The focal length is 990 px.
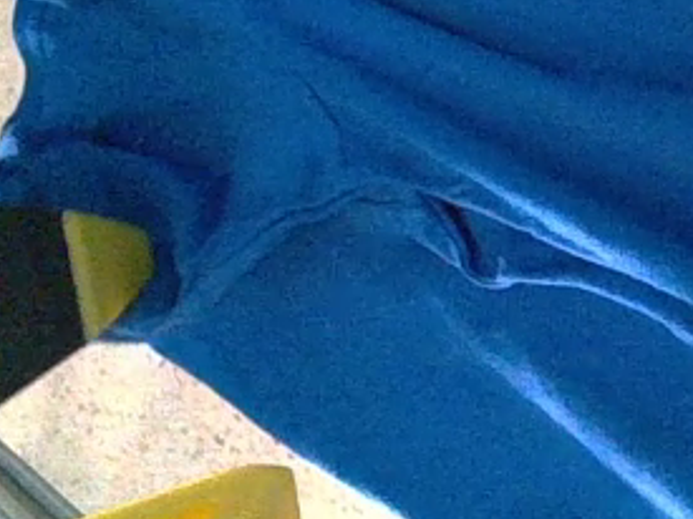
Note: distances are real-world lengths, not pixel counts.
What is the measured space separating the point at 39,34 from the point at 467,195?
21.2 cm

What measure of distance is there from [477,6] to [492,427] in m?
0.11

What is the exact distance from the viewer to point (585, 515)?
0.823ft

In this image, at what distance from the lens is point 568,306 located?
0.24m

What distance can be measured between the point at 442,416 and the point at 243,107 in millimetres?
107

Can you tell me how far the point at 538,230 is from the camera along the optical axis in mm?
226

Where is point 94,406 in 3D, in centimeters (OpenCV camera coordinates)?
(-10.8, 6.3, 46.6)

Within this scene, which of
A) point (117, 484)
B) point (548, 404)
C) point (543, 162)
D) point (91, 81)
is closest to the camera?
point (543, 162)

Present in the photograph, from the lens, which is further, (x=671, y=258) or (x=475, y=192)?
(x=475, y=192)

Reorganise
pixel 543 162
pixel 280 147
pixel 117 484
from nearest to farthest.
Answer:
pixel 543 162, pixel 280 147, pixel 117 484

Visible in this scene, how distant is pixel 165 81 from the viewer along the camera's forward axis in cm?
32.6

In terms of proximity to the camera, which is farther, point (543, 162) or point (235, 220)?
point (235, 220)

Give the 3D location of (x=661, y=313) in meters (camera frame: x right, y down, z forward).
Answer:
(0.070, 0.012, 0.215)

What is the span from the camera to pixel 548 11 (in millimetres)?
216

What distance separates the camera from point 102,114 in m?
0.35

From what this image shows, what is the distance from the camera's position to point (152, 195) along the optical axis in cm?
32.0

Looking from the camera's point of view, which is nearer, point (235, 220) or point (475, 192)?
point (475, 192)

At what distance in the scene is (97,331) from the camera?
0.28 meters

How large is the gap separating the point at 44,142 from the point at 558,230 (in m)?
0.23

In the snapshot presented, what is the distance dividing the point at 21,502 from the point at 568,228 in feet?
1.36

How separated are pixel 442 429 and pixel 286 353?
0.208 ft

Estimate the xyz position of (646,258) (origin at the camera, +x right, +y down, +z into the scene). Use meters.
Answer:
(0.062, 0.000, 0.200)

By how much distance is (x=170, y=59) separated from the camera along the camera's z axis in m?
0.32
